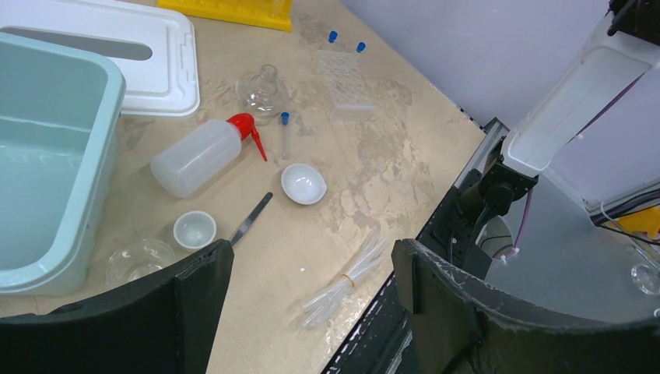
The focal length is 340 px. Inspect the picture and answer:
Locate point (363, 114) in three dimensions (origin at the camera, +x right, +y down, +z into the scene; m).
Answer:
(0.052, -0.135, 0.596)

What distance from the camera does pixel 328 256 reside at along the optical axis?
0.458 m

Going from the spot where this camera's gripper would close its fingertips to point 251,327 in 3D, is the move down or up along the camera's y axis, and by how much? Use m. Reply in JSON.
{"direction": "down", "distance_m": 0.132}

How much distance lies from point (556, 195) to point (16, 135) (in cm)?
90.1

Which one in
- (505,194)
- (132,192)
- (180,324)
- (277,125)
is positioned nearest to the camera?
(180,324)

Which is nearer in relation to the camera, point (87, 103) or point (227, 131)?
point (87, 103)

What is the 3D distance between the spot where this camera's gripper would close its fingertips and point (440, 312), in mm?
65

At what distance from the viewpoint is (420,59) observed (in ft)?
2.589

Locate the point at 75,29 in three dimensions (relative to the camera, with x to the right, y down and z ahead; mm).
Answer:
(-359, -221, 458)

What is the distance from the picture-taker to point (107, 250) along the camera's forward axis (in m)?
0.362

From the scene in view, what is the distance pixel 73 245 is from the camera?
22.8 centimetres

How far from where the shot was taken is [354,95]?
631mm

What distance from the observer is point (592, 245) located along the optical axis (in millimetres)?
681

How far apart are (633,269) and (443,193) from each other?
1.521 ft

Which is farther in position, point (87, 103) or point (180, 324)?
point (87, 103)

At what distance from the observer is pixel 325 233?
1.553 ft

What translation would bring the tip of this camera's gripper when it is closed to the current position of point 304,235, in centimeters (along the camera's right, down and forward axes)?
(-3.4, 3.7, 31.2)

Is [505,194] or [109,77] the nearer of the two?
[109,77]

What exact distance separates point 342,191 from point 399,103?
0.264 m

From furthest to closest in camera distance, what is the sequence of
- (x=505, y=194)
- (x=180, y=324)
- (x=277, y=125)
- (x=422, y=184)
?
(x=422, y=184) → (x=277, y=125) → (x=505, y=194) → (x=180, y=324)

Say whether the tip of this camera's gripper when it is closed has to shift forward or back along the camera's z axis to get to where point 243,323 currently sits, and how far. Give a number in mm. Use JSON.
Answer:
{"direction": "forward", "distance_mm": 232}

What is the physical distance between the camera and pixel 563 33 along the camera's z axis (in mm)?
596

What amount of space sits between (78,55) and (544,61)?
0.733m

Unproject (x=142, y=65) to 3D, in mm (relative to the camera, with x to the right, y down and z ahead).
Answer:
(-275, -178, 471)

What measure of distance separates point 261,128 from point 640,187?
29.26 inches

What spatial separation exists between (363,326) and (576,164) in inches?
23.87

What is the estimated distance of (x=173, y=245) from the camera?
15.36 inches
